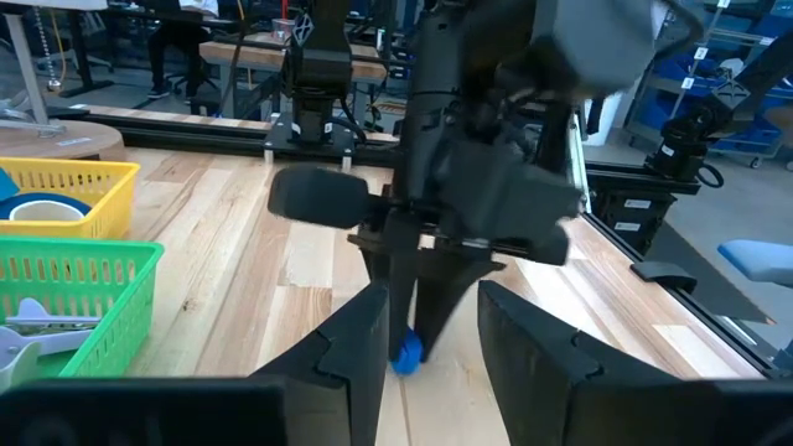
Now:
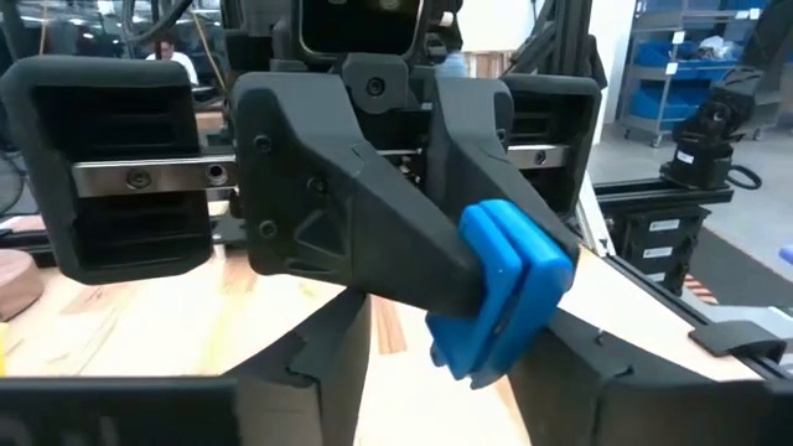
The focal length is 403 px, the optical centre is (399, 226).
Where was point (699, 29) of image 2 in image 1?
[723, 49]
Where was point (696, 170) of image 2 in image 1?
[674, 162]
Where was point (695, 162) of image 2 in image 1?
[674, 156]
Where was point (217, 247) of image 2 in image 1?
[267, 152]
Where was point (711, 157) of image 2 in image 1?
[688, 154]
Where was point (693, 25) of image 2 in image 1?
[718, 43]
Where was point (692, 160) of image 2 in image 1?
[672, 153]
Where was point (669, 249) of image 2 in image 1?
[637, 225]
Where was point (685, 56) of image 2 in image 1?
[703, 73]
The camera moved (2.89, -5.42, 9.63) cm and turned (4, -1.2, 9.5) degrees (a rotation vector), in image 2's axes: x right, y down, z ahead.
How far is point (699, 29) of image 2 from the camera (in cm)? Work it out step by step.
In image 1: (723, 49)
Lens distortion: small
Without the rotation = (723, 49) rotated by (-4, 1.2, -9.5) degrees = (695, 29)
Parallax in x = 695 - 699 = -4 px, too small to triangulate
Estimated depth ~ 358.7 cm
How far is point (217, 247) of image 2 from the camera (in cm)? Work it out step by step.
In image 1: (267, 152)
Lens distortion: small
Without the rotation = (267, 152) rotated by (-4, 1.2, -9.5) degrees = (269, 203)
Parallax in x = 269 - 217 = 52 px
Pixels from centre = 269 - 399 = -130 px
Depth = (focal length * move right - pixels from centre * move ahead) / parallax = (403 * 2.89 - (-130) * 9.63) / 52 = (1164.67 - (-1251.9)) / 52 = 2416.57 / 52 = 46.5 cm
